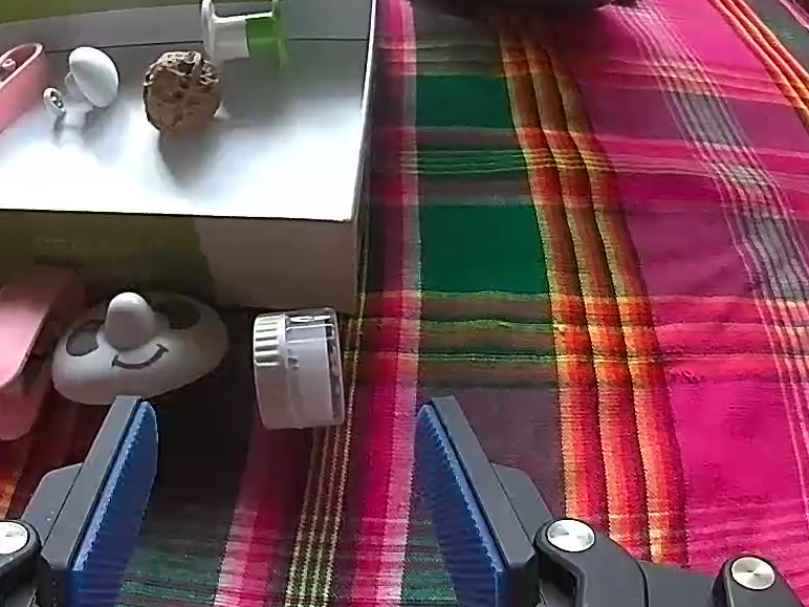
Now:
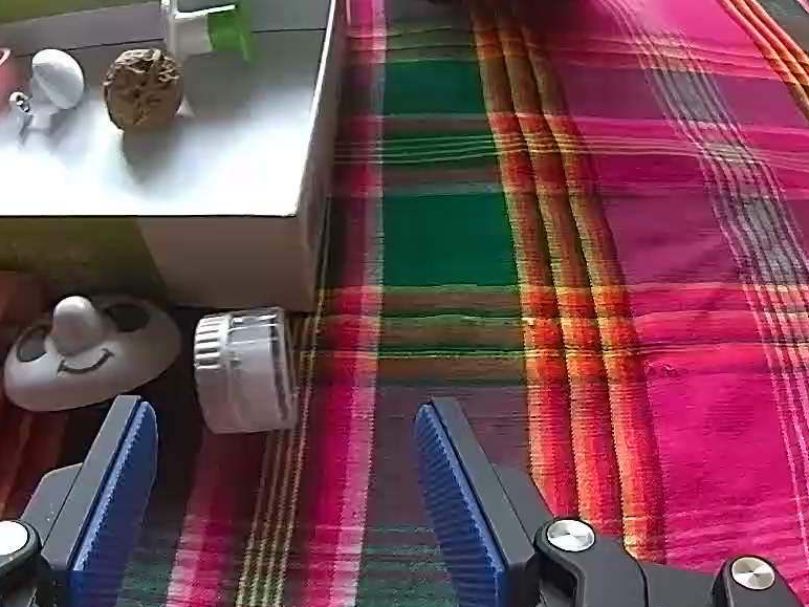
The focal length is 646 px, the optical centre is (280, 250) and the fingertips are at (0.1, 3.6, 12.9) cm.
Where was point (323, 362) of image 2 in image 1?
[366, 363]
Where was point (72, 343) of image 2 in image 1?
[127, 338]
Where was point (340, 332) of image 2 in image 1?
[381, 334]
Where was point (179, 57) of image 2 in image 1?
[217, 61]
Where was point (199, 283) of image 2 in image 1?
[247, 283]
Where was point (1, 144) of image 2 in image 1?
[34, 139]
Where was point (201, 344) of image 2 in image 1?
[260, 342]
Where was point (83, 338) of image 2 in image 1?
[138, 333]
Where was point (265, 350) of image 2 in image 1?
[321, 349]
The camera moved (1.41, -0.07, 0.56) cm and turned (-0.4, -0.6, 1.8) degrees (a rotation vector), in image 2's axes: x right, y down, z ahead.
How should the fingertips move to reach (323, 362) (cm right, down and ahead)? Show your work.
Match in image 1: (366, 363)
Lens distortion: small
Corrected for the turn = (366, 363) rotated by (0.4, 0.6, -1.8) degrees = (376, 356)
Parallax in x = 376 - 323 = 53 px
Pixels from centre = 376 - 280 = 96 px
Depth = (focal length · move right - pixels from centre · move ahead) / parallax = (646 · 1.41 - 96 · 0.56) / 53 = (910.86 - 53.76) / 53 = 857.1 / 53 = 16.2 cm
Right of the camera = (x - centre x) · depth / focal length = (323 - 280) · 16.2 / 646 = 1.1 cm
Down from the camera = (y - centre y) · depth / focal length = (362 - 250) · 16.2 / 646 = 2.8 cm
From the fingertips = (right, down, depth) - fingertips = (1.1, 2.8, 16.2) - (0.1, 3.6, 12.9) = (1.0, -0.8, 3.3) cm
Between the fingers? no
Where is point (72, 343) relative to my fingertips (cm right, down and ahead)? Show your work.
Match in image 1: (127, 338)
Lens distortion: too large to triangulate
Depth by eye ≈ 14.1 cm
Right of the camera ≈ -4.7 cm
Down from the camera ≈ 2.1 cm
From the fingertips = (right, down, depth) - fingertips = (-4.7, 2.1, 14.1) - (0.1, 3.6, 12.9) = (-4.8, -1.5, 1.2) cm
Between the fingers? no
